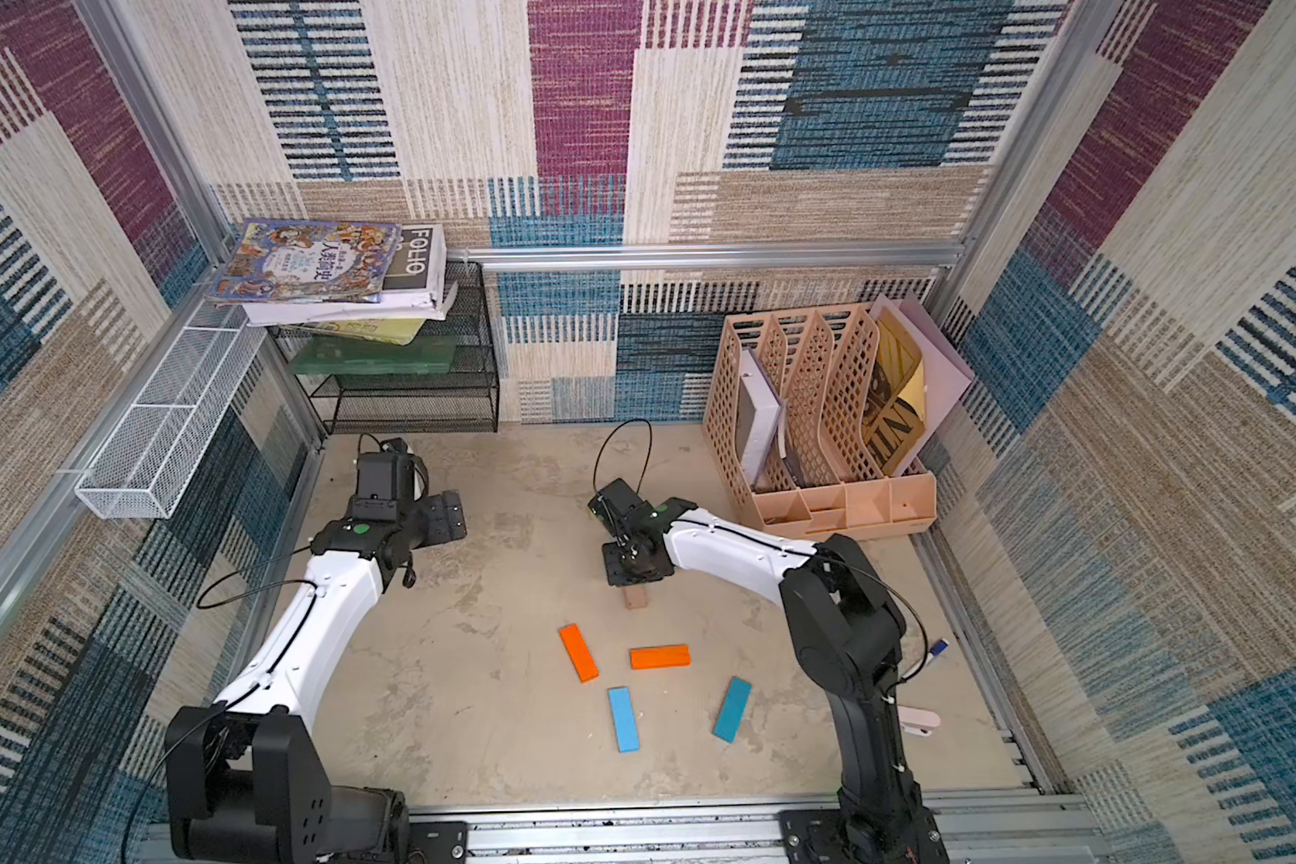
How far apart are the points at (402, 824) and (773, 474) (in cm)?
81.9
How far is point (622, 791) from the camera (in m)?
0.798
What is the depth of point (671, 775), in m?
0.813
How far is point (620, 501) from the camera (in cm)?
79.5
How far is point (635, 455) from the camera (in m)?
1.192
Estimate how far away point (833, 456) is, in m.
1.169
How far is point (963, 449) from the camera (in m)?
1.012
